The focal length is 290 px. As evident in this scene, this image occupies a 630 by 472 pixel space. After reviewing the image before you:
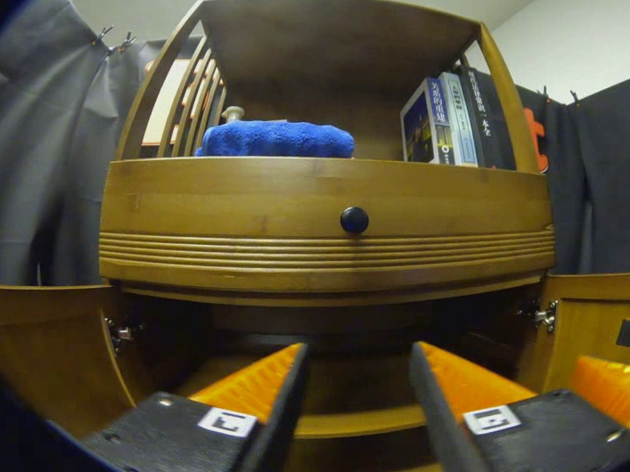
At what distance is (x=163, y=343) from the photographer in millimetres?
361

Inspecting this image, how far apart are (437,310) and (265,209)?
1.660ft

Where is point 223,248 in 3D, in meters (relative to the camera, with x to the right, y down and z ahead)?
(-0.083, 0.013, 0.247)

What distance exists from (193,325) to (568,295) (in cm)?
60.2

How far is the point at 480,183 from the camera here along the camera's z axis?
10.29 inches

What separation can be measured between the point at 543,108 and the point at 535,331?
0.94 m

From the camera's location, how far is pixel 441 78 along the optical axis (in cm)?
41.9

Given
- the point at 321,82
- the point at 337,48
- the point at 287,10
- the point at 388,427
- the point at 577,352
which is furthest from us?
the point at 321,82

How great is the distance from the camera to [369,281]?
9.71 inches

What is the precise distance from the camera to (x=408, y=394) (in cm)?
36.1

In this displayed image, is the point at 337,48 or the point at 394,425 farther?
the point at 337,48

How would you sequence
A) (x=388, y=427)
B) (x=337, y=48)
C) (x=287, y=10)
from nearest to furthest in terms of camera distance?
(x=388, y=427)
(x=287, y=10)
(x=337, y=48)

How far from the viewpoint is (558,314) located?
0.765ft

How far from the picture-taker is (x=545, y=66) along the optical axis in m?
0.78

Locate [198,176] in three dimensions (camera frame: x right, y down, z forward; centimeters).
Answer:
(-11.5, -6.2, 25.6)

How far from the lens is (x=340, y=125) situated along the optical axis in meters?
0.63

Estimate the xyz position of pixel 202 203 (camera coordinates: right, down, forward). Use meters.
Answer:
(-0.106, -0.032, 0.252)

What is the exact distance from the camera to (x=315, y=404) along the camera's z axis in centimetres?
35.6

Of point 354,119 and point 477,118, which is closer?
point 477,118

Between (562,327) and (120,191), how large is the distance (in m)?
0.53

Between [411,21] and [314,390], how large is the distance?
0.76 m

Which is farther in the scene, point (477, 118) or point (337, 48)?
point (337, 48)

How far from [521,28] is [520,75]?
0.42 m
